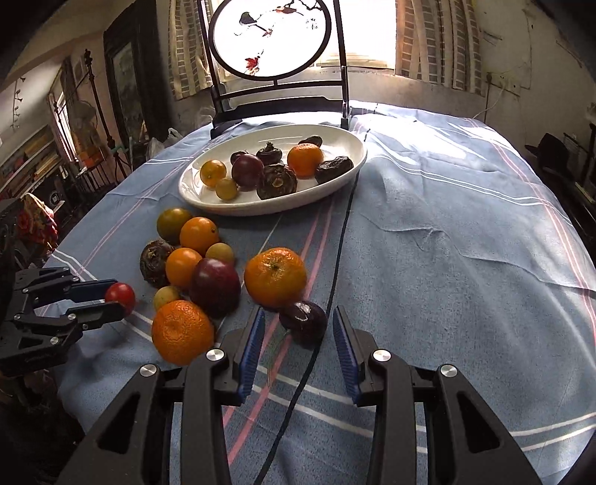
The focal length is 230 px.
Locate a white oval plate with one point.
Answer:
(194, 194)

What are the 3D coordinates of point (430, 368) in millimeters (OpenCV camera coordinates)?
(79, 69, 110)

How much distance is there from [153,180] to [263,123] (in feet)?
1.017

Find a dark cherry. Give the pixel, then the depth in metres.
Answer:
(304, 322), 0.129 metres

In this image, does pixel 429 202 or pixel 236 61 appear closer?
pixel 429 202

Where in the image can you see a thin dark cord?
(341, 238)

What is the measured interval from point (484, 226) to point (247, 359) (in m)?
0.258

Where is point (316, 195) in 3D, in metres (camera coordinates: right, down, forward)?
(0.016, -0.055, 0.211)

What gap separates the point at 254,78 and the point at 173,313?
1.875 feet

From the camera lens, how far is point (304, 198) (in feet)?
0.676

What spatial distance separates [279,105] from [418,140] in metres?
0.346

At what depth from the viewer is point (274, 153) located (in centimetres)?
30.6

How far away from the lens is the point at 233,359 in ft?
0.260

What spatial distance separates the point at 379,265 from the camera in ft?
0.555

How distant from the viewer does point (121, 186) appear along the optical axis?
1.276ft

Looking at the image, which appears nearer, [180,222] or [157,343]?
[157,343]

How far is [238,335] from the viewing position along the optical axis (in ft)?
0.311

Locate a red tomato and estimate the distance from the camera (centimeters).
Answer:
(120,294), 14.5 centimeters

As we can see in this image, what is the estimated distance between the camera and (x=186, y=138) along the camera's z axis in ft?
1.734

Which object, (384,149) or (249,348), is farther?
(384,149)

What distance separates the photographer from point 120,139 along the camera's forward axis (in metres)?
1.356
